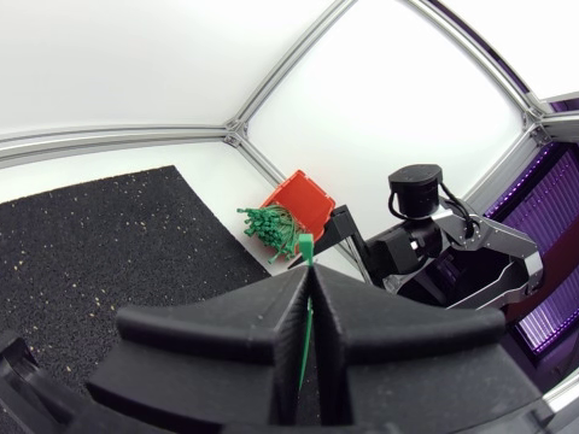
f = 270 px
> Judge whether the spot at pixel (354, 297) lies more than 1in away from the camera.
Yes
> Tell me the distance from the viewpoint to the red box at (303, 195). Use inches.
30.1in or so.
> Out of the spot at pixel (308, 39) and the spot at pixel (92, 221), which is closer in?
Looks like the spot at pixel (92, 221).
